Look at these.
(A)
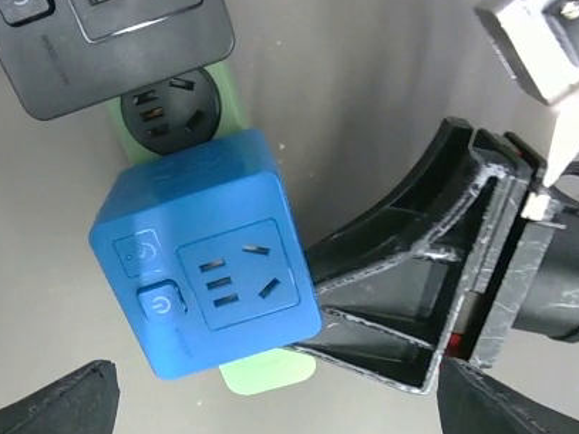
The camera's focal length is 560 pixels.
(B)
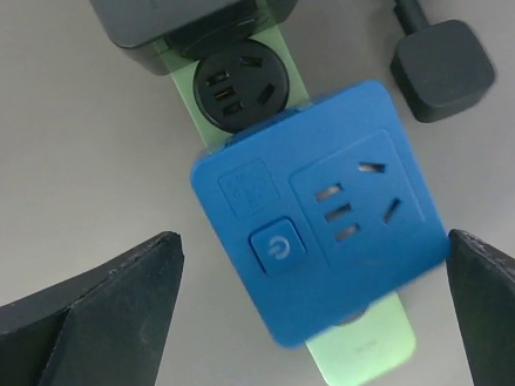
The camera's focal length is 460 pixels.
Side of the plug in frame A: left.
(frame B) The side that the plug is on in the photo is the right.
